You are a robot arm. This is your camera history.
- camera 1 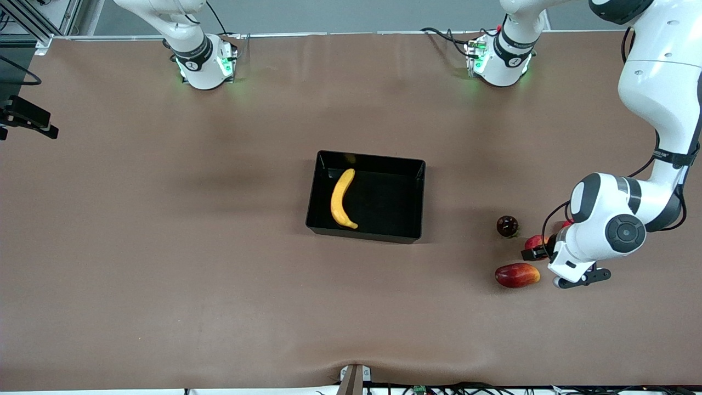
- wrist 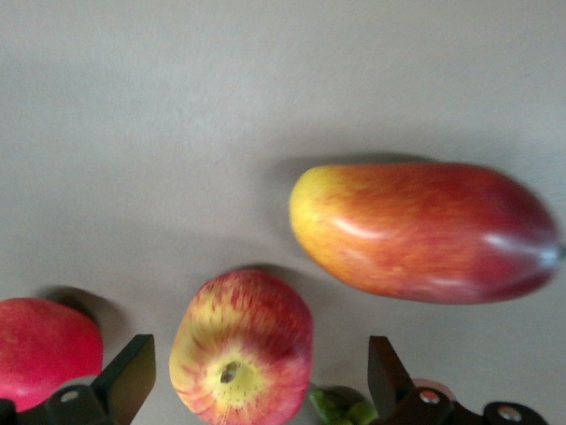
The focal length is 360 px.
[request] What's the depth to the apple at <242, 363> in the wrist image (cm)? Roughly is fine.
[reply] 16cm
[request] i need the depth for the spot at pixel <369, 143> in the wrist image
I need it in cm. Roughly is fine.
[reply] 19cm
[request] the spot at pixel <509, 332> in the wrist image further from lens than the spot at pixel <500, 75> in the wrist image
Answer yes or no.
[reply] yes
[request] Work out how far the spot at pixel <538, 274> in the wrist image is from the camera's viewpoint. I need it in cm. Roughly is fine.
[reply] 15cm
